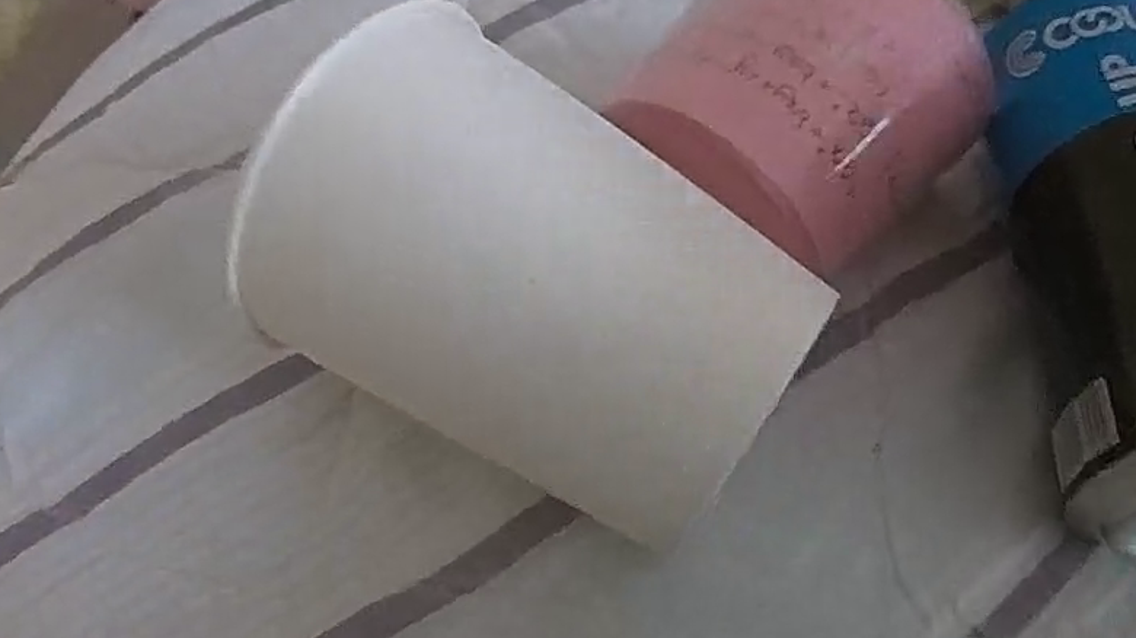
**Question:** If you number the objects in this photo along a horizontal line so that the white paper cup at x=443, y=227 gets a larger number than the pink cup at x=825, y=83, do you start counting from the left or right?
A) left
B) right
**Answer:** B)

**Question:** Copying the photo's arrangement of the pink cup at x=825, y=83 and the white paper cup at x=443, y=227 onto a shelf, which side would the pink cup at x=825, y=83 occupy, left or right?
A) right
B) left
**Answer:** A)

